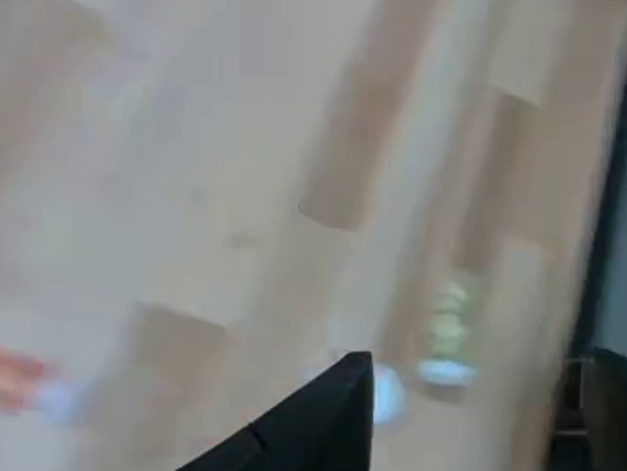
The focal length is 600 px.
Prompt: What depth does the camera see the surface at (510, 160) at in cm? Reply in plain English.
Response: Along the camera's viewing axis, the surface at (510, 160) is 37.5 cm out.

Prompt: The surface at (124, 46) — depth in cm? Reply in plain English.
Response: Measured from the camera, the surface at (124, 46) is 36.9 cm away.

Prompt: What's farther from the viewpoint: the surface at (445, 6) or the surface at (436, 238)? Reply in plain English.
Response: As for the surface at (445, 6) and the surface at (436, 238), the farther away is the surface at (445, 6).

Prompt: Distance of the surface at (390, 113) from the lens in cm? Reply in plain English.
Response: The camera sees the surface at (390, 113) at a depth of 37.6 cm.

